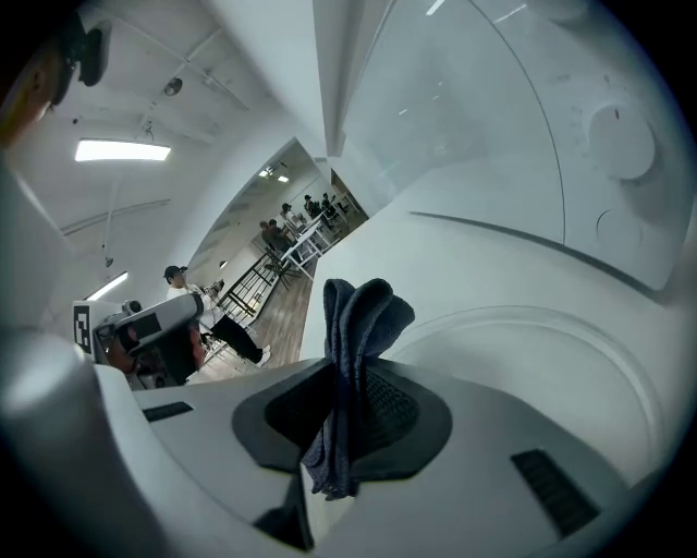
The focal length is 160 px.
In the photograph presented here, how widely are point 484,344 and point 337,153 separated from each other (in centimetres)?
295.1

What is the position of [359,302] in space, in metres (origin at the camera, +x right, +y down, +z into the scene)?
(0.007, 0.015, 0.091)

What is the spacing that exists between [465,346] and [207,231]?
3984 mm

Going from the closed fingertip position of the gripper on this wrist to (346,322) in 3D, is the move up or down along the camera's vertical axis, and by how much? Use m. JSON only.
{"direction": "up", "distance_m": 0.028}

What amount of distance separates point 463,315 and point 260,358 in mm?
2718

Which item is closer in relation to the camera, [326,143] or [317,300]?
[317,300]

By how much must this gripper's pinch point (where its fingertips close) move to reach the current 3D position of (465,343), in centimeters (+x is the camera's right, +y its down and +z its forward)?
(10.5, 0.4, 0.8)

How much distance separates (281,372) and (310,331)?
22.6 centimetres

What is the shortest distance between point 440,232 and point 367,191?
2.777 meters

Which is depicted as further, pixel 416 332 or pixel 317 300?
pixel 317 300

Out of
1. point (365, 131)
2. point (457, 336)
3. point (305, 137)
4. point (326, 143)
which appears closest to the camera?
point (457, 336)

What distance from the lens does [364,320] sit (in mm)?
89

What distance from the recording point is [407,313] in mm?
112

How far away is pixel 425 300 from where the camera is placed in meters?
0.182

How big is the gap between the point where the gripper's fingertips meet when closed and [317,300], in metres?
0.278

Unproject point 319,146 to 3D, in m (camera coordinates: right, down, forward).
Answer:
(-0.450, -2.043, 2.203)

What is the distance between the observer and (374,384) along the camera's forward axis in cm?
7.3

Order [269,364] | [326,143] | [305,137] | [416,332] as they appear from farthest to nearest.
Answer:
[305,137], [269,364], [326,143], [416,332]

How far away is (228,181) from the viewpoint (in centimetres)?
234.2

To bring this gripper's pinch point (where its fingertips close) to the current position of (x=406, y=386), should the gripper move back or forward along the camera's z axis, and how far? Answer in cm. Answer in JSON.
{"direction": "back", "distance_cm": 4.1}

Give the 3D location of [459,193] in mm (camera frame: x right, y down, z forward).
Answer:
(142, -106, 176)

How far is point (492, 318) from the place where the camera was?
11.1cm

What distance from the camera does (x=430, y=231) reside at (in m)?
0.275

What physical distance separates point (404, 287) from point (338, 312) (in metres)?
0.155

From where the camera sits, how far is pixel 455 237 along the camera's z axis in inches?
8.62

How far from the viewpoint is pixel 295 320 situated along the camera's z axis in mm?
2378

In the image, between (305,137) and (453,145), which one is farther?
(305,137)
